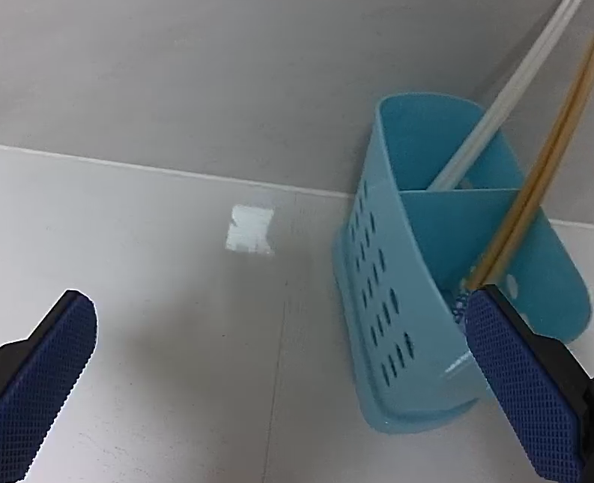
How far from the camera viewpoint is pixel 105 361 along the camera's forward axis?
26.4cm

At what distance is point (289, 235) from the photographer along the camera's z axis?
1.113 feet

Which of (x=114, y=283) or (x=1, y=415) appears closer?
(x=1, y=415)

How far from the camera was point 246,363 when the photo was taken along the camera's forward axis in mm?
279

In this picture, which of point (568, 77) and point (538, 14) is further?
point (568, 77)

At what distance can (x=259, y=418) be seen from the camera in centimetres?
26.0

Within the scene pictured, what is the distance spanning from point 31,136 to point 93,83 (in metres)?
0.095

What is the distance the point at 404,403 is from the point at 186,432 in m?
0.124

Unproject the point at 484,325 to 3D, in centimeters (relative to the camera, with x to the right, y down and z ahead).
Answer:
(4.5, 2.1, 10.3)

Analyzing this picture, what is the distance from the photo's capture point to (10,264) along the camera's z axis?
28.8 cm

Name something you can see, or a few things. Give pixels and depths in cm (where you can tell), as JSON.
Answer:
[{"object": "white counter", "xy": [148, 277], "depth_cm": 30.3}, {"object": "blue utensil holder", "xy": [432, 277]}]

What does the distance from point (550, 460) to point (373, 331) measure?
0.186 m

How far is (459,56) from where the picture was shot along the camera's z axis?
0.848 ft

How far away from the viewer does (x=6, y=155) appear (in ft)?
1.119

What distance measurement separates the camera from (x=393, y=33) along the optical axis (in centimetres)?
25.0

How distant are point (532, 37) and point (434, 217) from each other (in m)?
0.138

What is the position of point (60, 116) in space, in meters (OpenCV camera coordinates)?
(-0.185, -0.092, 0.314)

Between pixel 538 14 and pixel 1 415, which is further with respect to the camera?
pixel 538 14
